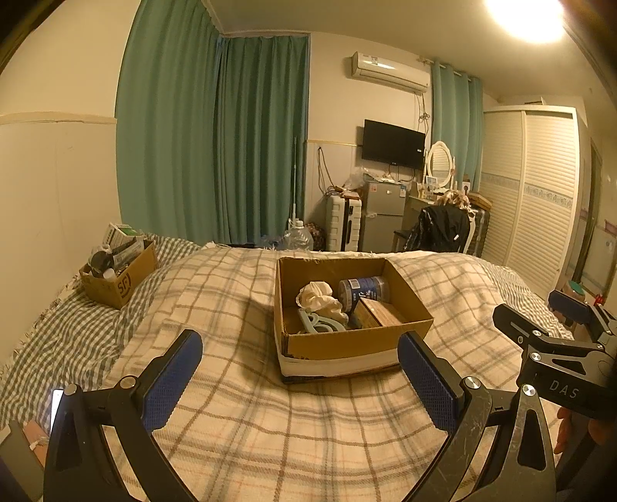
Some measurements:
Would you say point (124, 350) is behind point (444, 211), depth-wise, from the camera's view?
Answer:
no
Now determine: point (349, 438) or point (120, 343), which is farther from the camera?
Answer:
point (120, 343)
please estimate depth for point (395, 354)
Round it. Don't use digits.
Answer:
thirty-one centimetres
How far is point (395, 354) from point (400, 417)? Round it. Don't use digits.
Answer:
nine centimetres
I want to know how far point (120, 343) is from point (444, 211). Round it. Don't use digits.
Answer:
one hundred seventy-six centimetres
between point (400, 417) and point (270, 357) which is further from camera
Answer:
point (270, 357)
